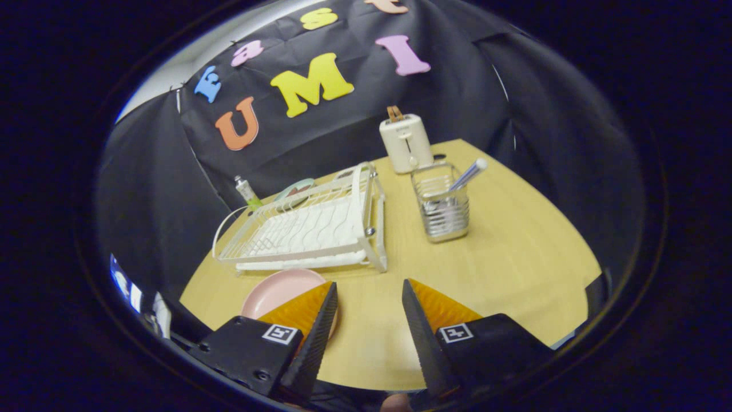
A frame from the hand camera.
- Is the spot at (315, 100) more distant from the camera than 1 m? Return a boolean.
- false
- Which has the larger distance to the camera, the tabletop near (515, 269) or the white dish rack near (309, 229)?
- the white dish rack
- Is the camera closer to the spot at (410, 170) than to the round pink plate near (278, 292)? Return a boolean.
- false
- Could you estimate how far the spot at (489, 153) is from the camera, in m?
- 0.740 m
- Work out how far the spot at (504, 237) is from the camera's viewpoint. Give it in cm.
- 22.5 cm
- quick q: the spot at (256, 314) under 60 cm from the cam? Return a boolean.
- true
